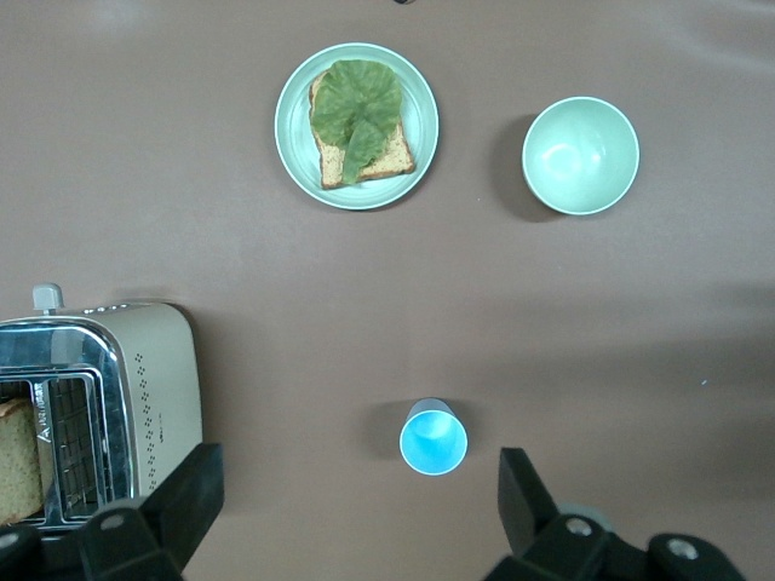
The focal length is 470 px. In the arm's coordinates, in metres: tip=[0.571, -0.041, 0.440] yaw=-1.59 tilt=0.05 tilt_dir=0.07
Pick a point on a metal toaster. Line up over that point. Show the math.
Metal toaster: at (105, 374)
Where the gripper would land: (386, 332)
Offset right in the picture ≈ -0.260 m
Offset up in the picture ≈ -0.014 m
Picture right, in the arm's axes = (cos(yaw), sin(yaw)) = (cos(-1.59), sin(-1.59)) = (-0.019, -1.000)
Picture up, in the arm's axes = (-sin(yaw), cos(yaw)) = (1.000, -0.019)
Move = offset right · picture right + offset up · picture up = -0.260 · (-0.019, -1.000) + (-0.014) · (1.000, -0.019) = (-0.009, 0.260) m
Goal = tip + move = (0.571, -0.041) + (-0.009, 0.260) = (0.562, 0.219) m
Distance to move = √((-0.009)² + 0.260²) = 0.260 m
Lined up already (within 0.02 m)? 0.260 ≥ 0.02, so no
